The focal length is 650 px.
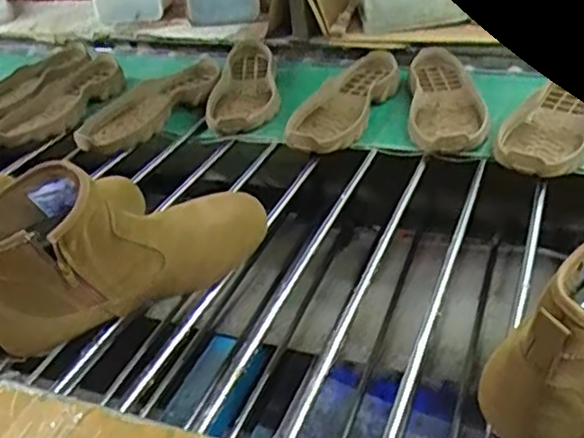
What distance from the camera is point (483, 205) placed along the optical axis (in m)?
1.299

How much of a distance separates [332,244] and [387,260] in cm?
10.6

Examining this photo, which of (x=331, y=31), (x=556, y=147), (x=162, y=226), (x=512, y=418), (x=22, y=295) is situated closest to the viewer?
(x=512, y=418)

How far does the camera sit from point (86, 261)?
550mm

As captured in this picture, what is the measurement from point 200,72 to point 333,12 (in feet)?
0.870

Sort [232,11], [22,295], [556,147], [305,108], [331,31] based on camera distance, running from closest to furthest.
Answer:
[22,295] → [556,147] → [305,108] → [331,31] → [232,11]

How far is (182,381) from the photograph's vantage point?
992 mm

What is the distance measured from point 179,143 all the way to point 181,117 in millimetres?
92

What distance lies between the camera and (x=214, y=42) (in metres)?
1.247

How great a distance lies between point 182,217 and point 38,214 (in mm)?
133

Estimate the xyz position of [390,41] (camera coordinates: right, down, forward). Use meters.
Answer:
(0.165, -0.295, 1.089)

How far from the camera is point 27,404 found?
49.6 cm

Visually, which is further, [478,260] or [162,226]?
[478,260]

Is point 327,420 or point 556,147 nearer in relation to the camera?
point 556,147

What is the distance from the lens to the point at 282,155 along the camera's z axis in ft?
4.417

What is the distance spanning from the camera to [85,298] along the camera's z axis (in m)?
0.566

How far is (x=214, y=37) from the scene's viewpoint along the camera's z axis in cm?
125.3

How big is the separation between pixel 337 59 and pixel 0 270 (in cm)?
75.9

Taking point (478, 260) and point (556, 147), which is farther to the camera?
point (478, 260)

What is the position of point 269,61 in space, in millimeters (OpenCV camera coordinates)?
(-38, -260, 1079)

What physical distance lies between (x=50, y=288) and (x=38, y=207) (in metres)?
0.073

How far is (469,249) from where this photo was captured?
1.179 metres

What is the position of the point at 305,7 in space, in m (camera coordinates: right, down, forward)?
(0.023, -0.374, 1.154)
